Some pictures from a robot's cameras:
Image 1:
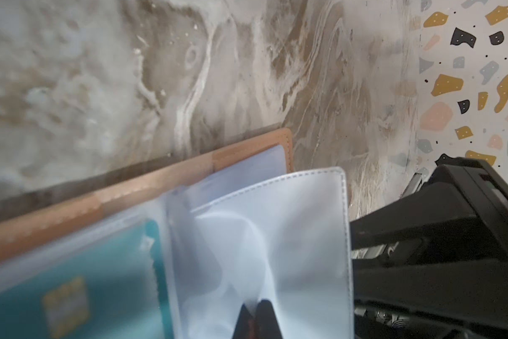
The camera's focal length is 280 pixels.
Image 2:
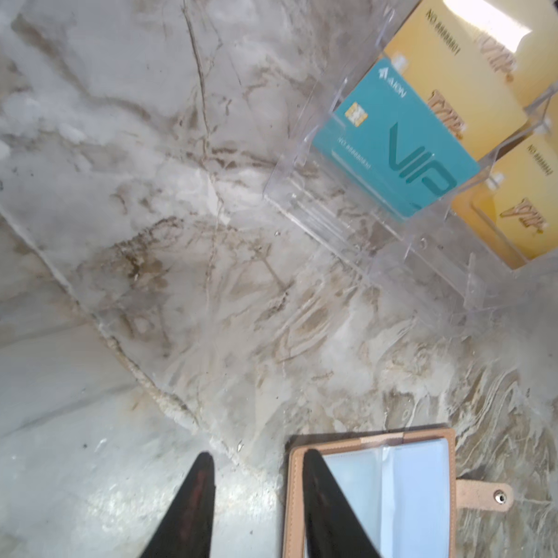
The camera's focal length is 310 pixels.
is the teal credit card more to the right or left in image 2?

right

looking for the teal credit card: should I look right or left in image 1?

left

